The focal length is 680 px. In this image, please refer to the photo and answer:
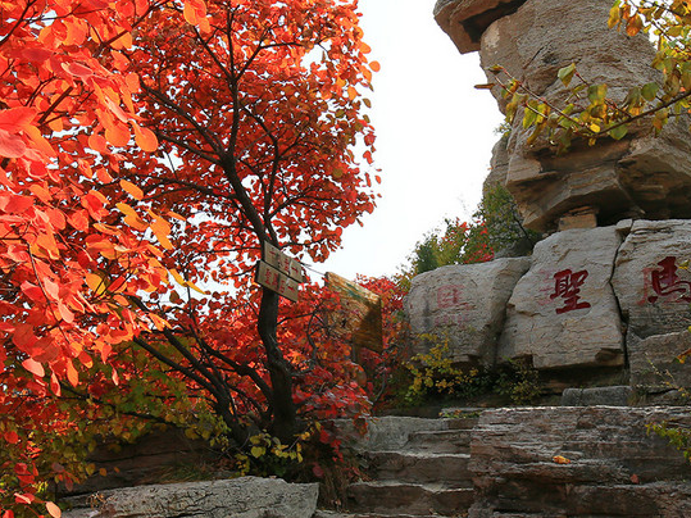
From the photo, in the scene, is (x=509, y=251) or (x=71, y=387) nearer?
(x=71, y=387)

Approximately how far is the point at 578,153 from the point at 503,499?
24.9ft

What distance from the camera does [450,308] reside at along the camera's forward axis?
11.1 meters

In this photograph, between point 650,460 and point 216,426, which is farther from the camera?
point 216,426

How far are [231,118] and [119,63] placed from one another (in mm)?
3713

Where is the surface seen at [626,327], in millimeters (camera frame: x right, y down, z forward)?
(3881, 951, 9575)

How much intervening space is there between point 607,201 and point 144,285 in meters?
9.81

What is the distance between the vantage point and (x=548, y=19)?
11555mm

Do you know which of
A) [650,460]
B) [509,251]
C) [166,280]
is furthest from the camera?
[509,251]

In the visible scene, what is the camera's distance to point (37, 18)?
179 centimetres

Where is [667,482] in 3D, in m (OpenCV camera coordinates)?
(1.92, 1.34, 4.14)

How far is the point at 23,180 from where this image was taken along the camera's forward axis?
1.92m

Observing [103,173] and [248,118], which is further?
[248,118]

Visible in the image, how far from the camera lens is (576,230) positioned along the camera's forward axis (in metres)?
10.7

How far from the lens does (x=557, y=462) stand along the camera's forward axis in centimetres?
444

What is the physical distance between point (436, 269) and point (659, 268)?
3.50 meters

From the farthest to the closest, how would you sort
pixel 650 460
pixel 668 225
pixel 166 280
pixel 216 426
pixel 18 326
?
1. pixel 668 225
2. pixel 216 426
3. pixel 650 460
4. pixel 166 280
5. pixel 18 326

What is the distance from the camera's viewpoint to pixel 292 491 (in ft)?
16.1

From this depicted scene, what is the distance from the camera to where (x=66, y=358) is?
1.88m

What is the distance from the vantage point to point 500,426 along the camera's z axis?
17.2 ft

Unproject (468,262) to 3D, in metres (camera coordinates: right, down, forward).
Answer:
(2.51, 0.07, 14.05)

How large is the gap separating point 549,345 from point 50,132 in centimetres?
887

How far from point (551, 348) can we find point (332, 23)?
6497mm
